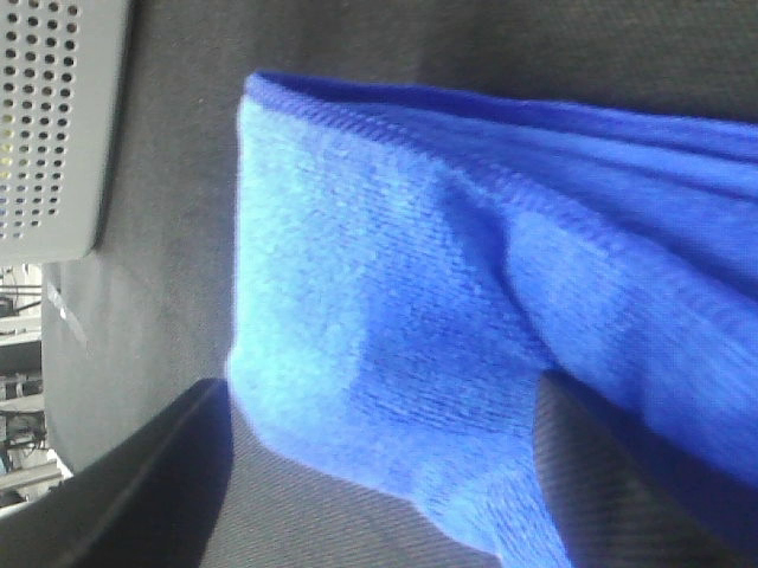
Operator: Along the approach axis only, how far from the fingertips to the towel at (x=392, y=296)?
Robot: 0.019 metres.
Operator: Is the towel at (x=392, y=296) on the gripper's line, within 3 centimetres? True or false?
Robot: True.
